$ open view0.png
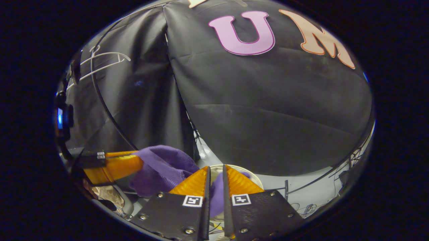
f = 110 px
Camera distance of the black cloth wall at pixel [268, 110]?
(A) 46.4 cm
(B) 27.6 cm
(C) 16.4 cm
A
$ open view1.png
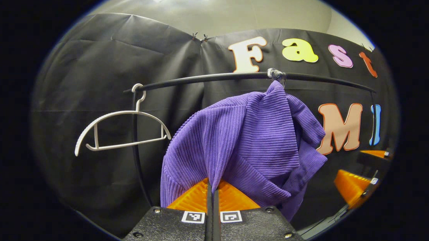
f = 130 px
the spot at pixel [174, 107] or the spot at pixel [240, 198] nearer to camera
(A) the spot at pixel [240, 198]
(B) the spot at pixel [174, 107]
A
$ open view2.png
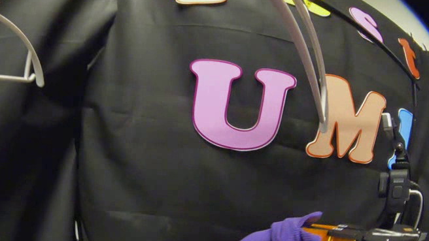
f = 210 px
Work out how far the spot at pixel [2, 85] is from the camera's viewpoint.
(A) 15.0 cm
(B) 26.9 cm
B
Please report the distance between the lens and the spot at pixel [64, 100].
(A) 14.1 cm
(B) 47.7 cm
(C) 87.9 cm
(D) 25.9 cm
B
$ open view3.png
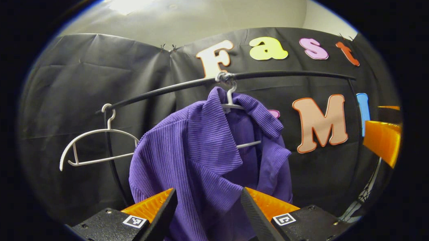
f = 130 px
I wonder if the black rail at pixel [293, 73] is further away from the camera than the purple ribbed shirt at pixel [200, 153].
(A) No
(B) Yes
B
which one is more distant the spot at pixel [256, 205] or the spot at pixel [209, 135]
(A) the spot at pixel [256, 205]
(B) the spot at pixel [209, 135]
B
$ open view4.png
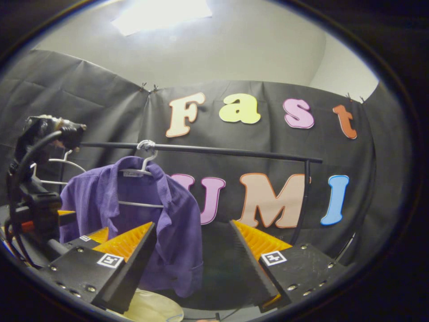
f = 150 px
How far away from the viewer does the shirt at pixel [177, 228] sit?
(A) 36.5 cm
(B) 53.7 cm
A
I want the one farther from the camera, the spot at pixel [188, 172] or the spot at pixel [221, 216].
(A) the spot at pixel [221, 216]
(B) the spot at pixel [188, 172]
B
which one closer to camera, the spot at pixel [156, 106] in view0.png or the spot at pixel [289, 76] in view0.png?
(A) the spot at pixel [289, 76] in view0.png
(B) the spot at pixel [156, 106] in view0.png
A
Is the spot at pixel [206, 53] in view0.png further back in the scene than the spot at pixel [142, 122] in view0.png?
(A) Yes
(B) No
B
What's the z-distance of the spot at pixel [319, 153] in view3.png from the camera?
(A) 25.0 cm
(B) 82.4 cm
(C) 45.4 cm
C
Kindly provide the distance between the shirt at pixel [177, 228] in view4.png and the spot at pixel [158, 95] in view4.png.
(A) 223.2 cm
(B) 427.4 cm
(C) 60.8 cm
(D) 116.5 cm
D
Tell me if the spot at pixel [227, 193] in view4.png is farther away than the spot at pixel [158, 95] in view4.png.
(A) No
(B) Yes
A
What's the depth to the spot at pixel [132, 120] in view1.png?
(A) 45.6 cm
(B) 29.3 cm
B
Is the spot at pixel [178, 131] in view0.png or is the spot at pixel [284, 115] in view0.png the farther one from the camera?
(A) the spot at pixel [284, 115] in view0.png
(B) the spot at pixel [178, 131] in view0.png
B
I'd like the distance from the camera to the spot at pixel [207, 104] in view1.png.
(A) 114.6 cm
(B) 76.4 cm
B
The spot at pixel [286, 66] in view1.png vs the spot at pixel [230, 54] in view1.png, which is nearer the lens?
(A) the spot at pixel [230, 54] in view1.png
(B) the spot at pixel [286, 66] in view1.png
B
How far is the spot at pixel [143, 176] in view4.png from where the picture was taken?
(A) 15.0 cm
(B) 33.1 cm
B
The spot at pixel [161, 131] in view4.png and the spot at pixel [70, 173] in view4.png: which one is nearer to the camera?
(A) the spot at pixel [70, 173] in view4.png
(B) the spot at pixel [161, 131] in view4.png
A
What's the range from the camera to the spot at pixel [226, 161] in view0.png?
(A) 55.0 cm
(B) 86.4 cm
B
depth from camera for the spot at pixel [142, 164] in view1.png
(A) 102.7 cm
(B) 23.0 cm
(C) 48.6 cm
C
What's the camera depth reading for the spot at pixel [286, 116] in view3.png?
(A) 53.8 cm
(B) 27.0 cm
A
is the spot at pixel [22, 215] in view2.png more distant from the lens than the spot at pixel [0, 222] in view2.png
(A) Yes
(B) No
A
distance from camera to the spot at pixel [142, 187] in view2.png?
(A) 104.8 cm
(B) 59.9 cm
B
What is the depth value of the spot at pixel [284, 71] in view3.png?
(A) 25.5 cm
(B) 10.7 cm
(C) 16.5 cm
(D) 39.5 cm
A
